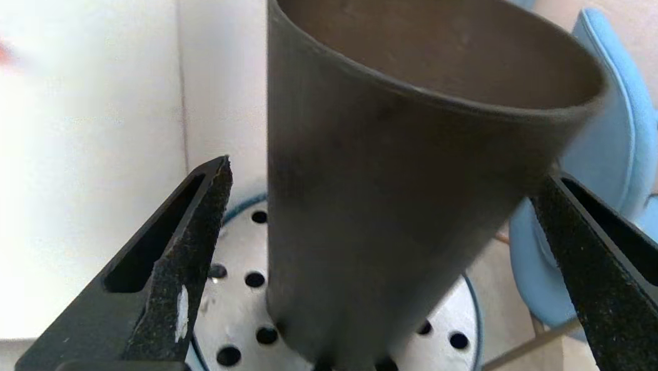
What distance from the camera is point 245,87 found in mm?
156

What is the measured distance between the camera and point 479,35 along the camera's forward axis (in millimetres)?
117

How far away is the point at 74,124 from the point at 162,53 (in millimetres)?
30

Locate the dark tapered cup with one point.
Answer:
(394,207)

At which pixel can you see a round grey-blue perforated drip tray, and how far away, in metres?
(238,319), 0.151 metres

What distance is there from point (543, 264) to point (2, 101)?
2.667 feet

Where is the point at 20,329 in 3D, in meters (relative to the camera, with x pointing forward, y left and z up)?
(0.161, 0.119, -0.056)

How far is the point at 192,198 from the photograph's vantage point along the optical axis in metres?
0.110

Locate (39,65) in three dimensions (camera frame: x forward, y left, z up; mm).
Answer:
(98, 68, 28)

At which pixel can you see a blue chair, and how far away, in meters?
(607, 145), 0.533 meters

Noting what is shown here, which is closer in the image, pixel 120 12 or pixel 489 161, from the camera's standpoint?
pixel 489 161

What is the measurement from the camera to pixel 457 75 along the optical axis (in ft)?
0.404

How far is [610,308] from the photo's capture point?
0.082 metres

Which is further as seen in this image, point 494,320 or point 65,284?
point 494,320

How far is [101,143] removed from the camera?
0.118 metres

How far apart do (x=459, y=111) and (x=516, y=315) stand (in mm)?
1274

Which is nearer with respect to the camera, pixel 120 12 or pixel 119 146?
pixel 120 12

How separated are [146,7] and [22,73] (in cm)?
3.2

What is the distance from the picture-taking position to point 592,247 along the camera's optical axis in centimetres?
8.8

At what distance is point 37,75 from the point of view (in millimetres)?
99
